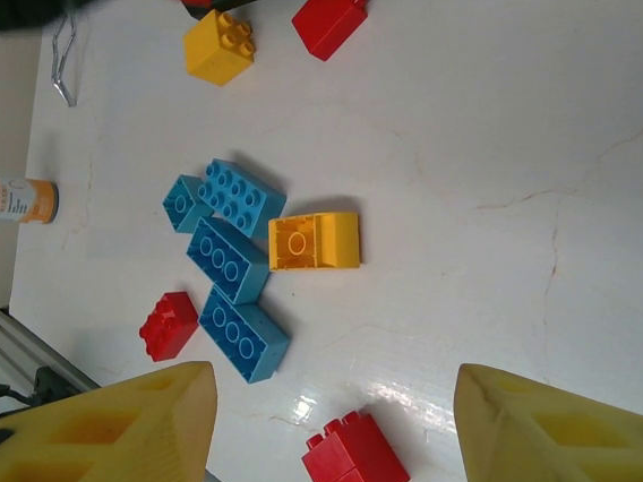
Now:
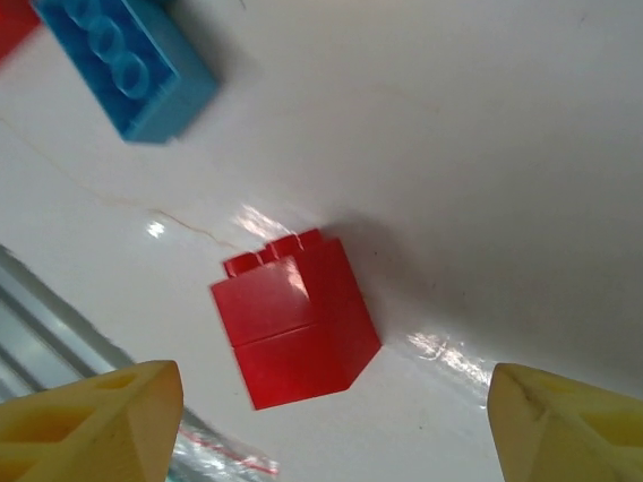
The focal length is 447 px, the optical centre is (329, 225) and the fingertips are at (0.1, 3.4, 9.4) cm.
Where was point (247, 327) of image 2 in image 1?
[323, 478]
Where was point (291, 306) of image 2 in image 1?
[340, 460]
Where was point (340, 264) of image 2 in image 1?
[372, 429]
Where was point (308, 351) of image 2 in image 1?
out of view
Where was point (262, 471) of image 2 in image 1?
out of view
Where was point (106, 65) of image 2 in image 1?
[234, 344]
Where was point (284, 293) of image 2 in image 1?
[336, 453]
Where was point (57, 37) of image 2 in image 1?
[208, 333]
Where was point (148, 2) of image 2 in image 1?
[248, 305]
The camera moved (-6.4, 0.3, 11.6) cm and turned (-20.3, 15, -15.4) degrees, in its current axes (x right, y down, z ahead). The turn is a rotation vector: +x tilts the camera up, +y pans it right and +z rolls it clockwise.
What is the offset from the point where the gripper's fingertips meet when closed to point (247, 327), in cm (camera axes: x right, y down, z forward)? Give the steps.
Match in image 1: (323, 478)
Lens distortion: small
With the camera's turn undone = (323, 478) rotated by (20.3, -15, 15.4) degrees = (168, 281)
Disparity in x = 168 − 247 = -79 px
Pixels from centre = 168 − 329 = -161 px
Depth = (focal length × move right − pixels from centre × move ahead) ÷ disparity = (447 × (-6.4) − (-161) × 11.6) ÷ (-79) = (-2860.8 − (-1867.6)) ÷ (-79) = -993.2 ÷ (-79) = 12.6 cm
Right of the camera = (x − centre x) × depth ÷ focal length = (247 − 329) × 12.6 ÷ 447 = -2.3 cm
Down from the camera = (y − centre y) × depth ÷ focal length = (327 − 225) × 12.6 ÷ 447 = 2.9 cm
Offset = (right, down, depth) − fingertips = (-2.3, 2.9, 12.6) − (0.1, 3.4, 9.4) = (-2.4, -0.5, 3.2) cm
Between the fingers? no
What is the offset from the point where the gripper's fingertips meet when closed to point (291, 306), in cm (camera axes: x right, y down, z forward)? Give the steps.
Match in image 1: (340, 460)
Lens distortion: small
With the camera's turn undone = (340, 460) rotated by (20.3, -15, 15.4) degrees = (187, 270)
Disparity in x = 187 − 291 = -104 px
Pixels from centre = 187 − 329 = -142 px
Depth = (focal length × move right − pixels from centre × move ahead) ÷ disparity = (447 × (-6.4) − (-142) × 11.6) ÷ (-104) = (-2860.8 − (-1647.2)) ÷ (-104) = -1213.6 ÷ (-104) = 11.7 cm
Right of the camera = (x − centre x) × depth ÷ focal length = (291 − 329) × 11.7 ÷ 447 = -1.0 cm
Down from the camera = (y − centre y) × depth ÷ focal length = (306 − 225) × 11.7 ÷ 447 = 2.1 cm
Offset = (right, down, depth) − fingertips = (-1.0, 2.1, 11.7) − (0.1, 3.4, 9.4) = (-1.1, -1.3, 2.3) cm
Between the fingers? no
